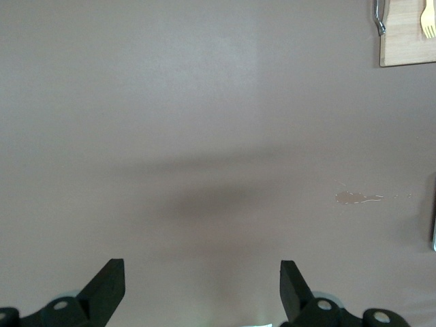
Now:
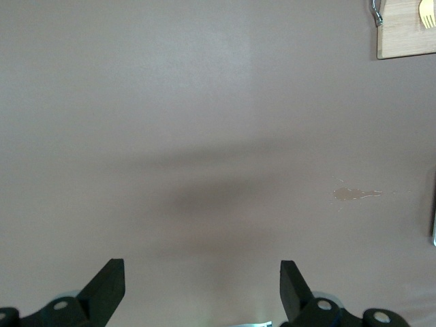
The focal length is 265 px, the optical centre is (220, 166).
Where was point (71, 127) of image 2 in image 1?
[81, 127]
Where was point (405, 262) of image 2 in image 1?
[405, 267]
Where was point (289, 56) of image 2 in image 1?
[294, 62]
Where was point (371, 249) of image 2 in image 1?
[372, 253]
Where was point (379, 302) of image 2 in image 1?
[379, 303]
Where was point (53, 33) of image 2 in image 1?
[66, 35]
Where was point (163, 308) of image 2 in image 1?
[165, 308]
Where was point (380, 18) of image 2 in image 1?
[383, 27]
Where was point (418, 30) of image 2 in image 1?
[420, 39]
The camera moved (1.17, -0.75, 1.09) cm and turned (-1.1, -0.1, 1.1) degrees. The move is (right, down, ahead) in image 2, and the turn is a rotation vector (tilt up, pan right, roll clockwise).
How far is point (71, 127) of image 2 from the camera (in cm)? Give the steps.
Match in image 1: (81, 127)
Lens distortion: small
Without the rotation = (81, 127) rotated by (1.1, 0.1, -1.1) degrees = (80, 125)
Parallax in x = 80 - 71 = 9 px, too small to triangulate
Estimated depth ≈ 51.8 cm
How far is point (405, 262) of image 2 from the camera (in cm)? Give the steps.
Match in image 1: (405, 267)
Lens distortion: small
Without the rotation = (405, 267) rotated by (1.1, 0.1, -1.1) degrees = (406, 258)
Parallax in y = 258 - 262 = -4 px, too small to triangulate
Estimated depth ≈ 64.1 cm
